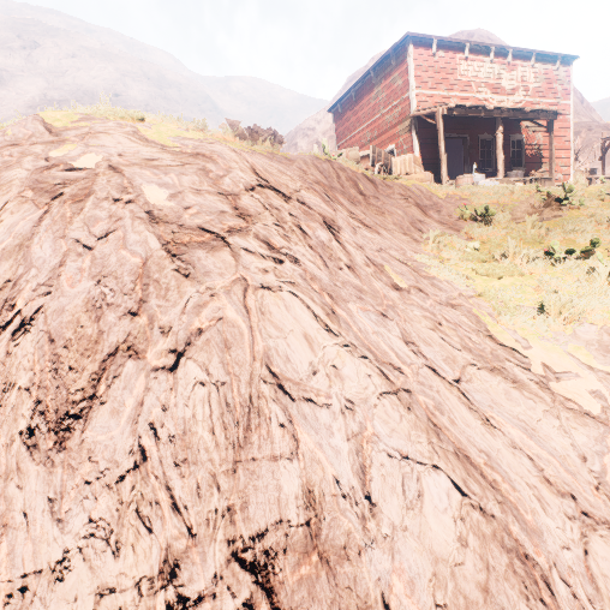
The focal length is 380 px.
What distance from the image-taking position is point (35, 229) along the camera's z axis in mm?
2942

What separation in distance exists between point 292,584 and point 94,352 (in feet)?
5.48

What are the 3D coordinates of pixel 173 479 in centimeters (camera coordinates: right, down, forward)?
(-67, 91, 200)

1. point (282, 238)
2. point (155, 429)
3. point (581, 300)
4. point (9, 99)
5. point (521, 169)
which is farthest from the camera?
point (9, 99)

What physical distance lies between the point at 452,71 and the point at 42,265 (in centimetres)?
1939

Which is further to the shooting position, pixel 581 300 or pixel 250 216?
pixel 581 300

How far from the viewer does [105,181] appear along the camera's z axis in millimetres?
3383

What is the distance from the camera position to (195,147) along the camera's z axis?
15.6 feet

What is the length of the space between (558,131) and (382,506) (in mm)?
23891

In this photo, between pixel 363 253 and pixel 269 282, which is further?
pixel 363 253

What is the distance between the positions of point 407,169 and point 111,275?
35.9ft

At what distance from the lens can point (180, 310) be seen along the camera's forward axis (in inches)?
96.6

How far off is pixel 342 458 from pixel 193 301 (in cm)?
132

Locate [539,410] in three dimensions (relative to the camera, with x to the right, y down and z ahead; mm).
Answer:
(1952, 873, 3021)

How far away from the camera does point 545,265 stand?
5.33m

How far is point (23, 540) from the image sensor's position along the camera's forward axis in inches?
78.9

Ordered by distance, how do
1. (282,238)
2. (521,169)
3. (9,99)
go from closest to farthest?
(282,238)
(521,169)
(9,99)

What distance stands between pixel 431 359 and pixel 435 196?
7923 millimetres

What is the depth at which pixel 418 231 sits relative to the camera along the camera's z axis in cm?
764

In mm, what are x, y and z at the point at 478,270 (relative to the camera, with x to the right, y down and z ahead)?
(2573, -501, 5526)

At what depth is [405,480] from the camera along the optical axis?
213cm

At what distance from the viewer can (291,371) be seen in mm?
2329

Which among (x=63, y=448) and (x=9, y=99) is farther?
(x=9, y=99)
